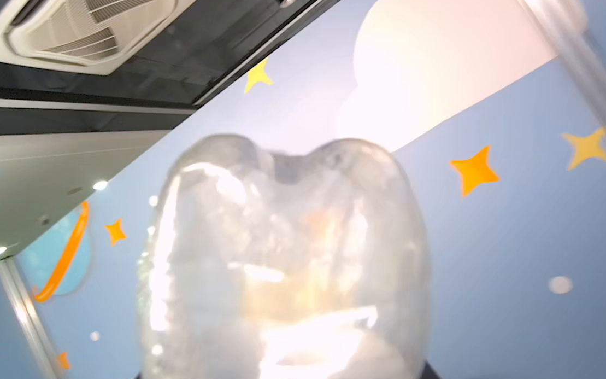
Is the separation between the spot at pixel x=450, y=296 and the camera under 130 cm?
yes
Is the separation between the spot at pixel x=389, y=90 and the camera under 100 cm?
yes
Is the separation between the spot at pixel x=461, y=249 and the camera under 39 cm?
no
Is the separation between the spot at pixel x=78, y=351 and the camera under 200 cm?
yes
